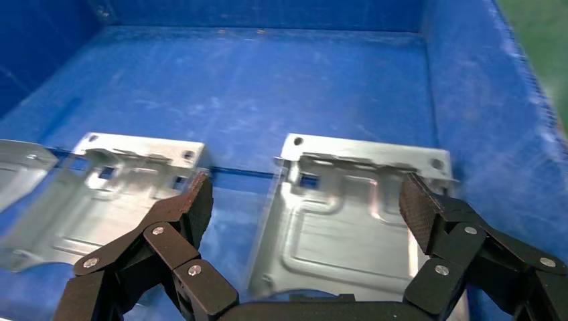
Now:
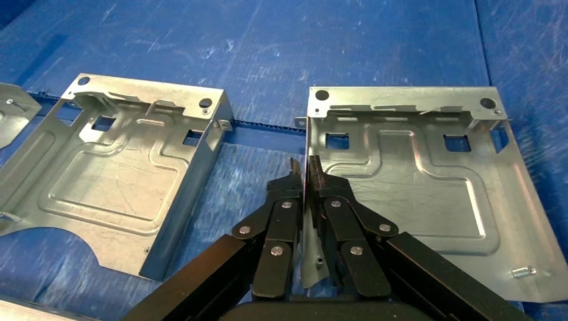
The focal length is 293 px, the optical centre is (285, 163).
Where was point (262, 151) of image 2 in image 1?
[236, 193]
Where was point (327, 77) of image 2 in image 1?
[295, 128]
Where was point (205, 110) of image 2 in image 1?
[188, 160]
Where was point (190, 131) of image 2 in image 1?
[178, 177]
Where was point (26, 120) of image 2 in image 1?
[45, 172]
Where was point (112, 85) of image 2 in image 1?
[115, 142]
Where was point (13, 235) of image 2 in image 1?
[26, 270]
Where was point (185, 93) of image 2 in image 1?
[173, 147]
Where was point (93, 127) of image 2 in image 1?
[99, 176]
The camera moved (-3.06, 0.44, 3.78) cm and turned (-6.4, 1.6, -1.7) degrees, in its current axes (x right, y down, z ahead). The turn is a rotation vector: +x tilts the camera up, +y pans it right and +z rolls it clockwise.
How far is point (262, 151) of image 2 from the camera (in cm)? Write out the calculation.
Match in image 1: (236, 193)
Lens distortion: small
Corrected for the turn = (236, 193) rotated by (6.4, -1.6, 1.7) degrees = (227, 159)
Disparity in x = 227 - 262 = -35 px
Pixels from centre = 227 - 285 = -58 px
Depth = (focal length × move right - pixels from centre × move ahead) / disparity = (293 × (-3.06) - (-58) × 3.78) / (-35) = (-896.58 - (-219.24)) / (-35) = -677.34 / (-35) = 19.4 cm
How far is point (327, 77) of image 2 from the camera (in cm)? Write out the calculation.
Match in image 1: (295, 128)
Lens distortion: small
Corrected for the turn = (295, 128) rotated by (6.4, -1.6, 1.7) degrees = (288, 94)
Disparity in x = 288 - 327 = -39 px
Pixels from centre = 288 - 285 = 3 px
Depth = (focal length × move right - pixels from centre × move ahead) / disparity = (293 × (-3.06) - 3 × 3.78) / (-39) = (-896.58 - 11.34) / (-39) = -907.92 / (-39) = 23.3 cm
